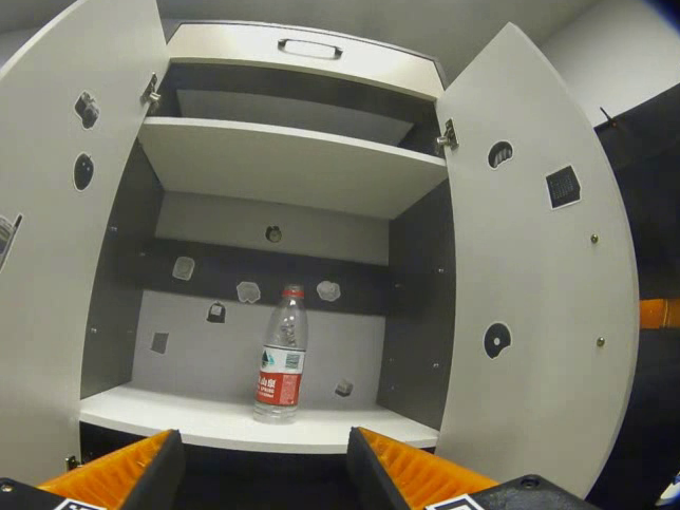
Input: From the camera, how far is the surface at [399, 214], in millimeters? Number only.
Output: 676
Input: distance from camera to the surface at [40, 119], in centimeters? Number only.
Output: 15.7
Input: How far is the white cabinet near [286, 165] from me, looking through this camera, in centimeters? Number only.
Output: 50.4
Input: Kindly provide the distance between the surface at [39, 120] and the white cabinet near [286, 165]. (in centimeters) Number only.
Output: 37.4
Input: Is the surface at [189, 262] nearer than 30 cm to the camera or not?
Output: no
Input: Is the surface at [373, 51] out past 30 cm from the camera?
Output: yes
